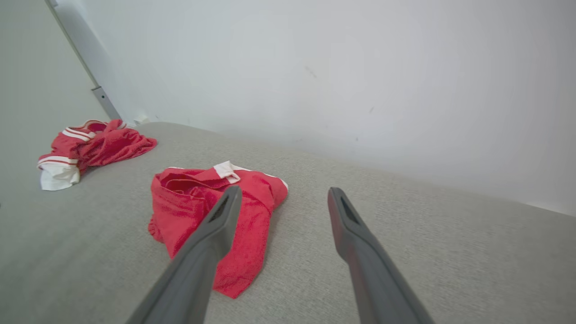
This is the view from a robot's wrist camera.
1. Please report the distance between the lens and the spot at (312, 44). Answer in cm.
51.2
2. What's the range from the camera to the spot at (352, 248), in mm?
78
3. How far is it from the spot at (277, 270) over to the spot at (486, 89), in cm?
48.9
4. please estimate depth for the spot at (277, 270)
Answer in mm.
241
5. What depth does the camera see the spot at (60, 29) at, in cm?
80.5
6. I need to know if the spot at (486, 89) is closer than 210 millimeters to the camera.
no
